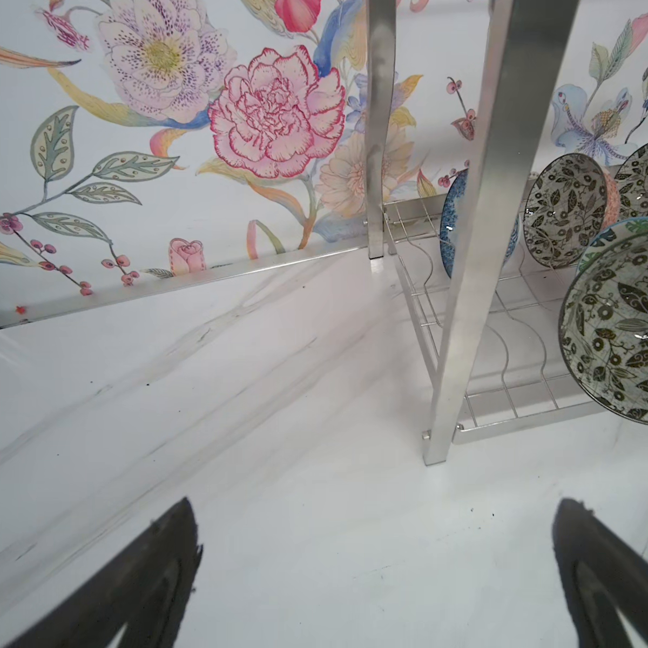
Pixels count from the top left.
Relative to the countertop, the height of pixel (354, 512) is 0.0in.
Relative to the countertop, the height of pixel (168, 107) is 7.2in.
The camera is 13.8in above the countertop.
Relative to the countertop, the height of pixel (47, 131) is 7.1in.
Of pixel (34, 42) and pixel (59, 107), pixel (59, 107) is lower.
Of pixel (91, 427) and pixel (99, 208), pixel (91, 427) is lower.
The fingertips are 9.6in off the countertop.
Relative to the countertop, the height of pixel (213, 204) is 2.8in.
